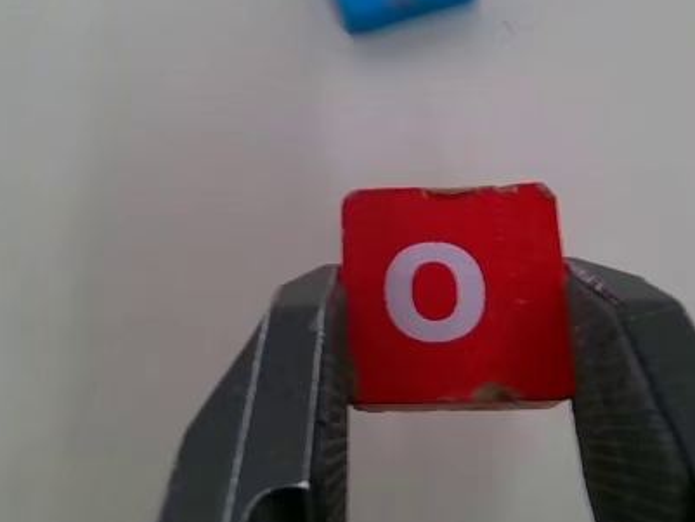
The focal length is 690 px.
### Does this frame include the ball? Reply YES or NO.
NO

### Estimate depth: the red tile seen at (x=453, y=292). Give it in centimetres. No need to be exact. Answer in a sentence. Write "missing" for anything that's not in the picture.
Seen from the camera, the red tile seen at (x=453, y=292) lies at a depth of 9cm.

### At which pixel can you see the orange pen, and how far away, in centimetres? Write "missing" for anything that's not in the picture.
missing

